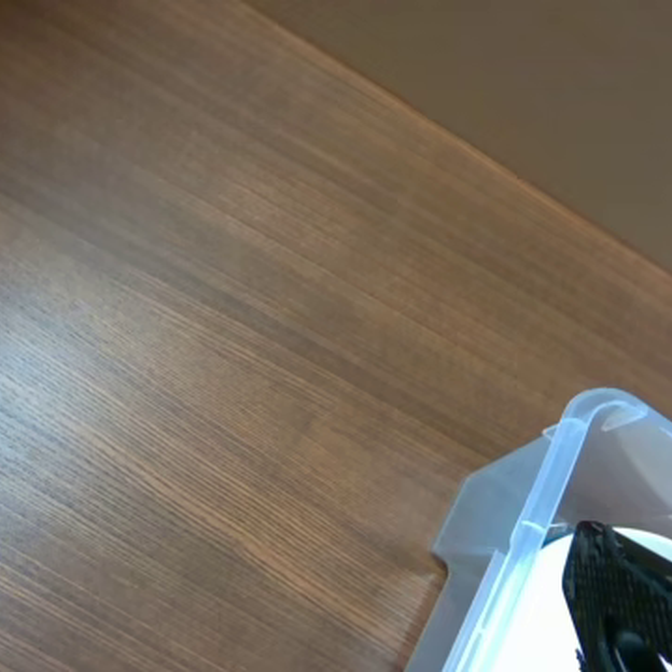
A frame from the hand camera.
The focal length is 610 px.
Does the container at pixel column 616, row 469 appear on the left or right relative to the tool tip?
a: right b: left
a: right
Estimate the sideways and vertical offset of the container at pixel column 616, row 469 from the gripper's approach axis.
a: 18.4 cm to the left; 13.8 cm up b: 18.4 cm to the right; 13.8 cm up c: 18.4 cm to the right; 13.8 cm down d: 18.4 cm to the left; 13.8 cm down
c: 18.4 cm to the right; 13.8 cm down
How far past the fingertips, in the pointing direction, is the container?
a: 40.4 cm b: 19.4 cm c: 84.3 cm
b: 19.4 cm
